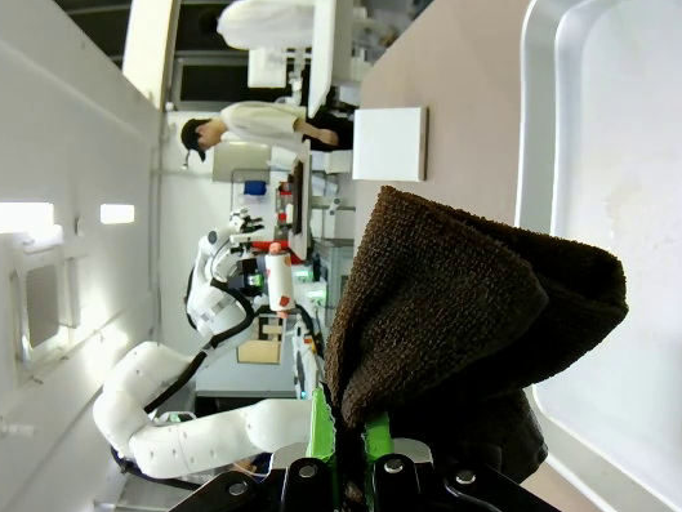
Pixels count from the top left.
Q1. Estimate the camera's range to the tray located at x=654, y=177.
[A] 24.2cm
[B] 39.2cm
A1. A

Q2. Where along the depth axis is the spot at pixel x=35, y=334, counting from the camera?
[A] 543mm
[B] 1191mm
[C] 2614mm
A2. C

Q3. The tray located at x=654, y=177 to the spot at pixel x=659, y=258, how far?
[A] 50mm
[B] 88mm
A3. A

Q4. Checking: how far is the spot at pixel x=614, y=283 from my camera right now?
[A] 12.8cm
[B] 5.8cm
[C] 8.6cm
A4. A

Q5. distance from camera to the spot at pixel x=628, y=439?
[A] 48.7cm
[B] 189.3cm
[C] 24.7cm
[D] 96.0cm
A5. C

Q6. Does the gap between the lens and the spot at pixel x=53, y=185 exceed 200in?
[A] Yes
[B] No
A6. B

